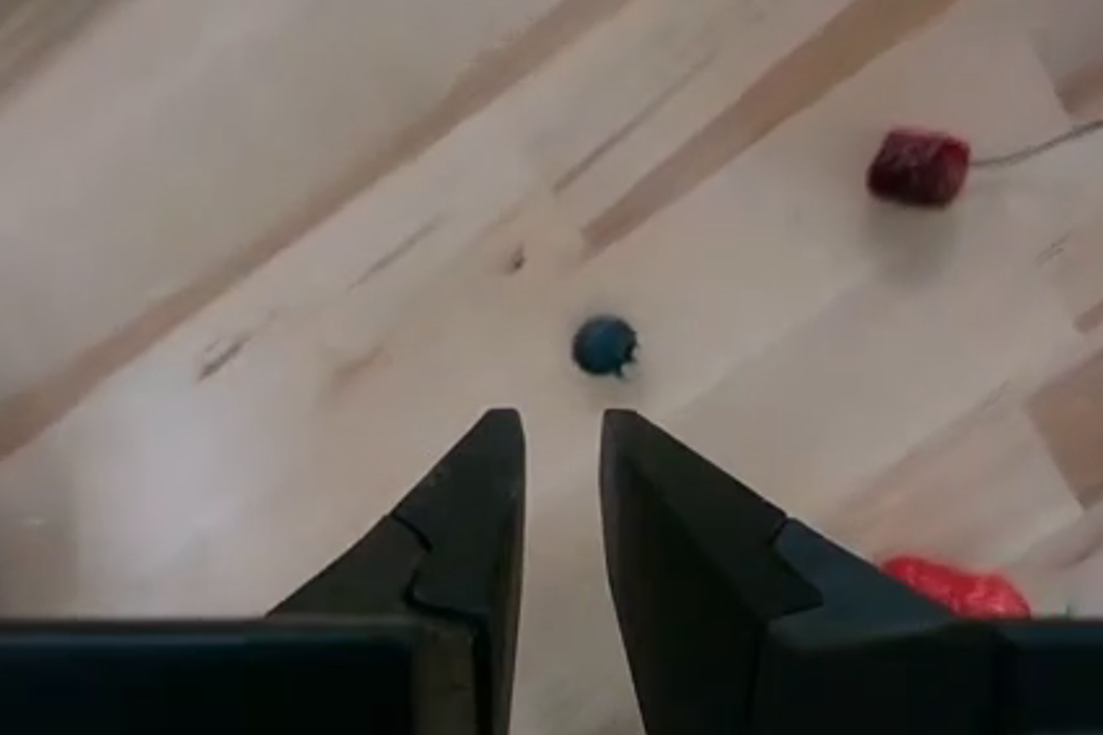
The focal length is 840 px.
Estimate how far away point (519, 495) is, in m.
0.08
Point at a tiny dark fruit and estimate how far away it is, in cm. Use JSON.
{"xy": [607, 342], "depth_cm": 19.5}
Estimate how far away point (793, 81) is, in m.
0.19
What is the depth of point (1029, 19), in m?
0.19
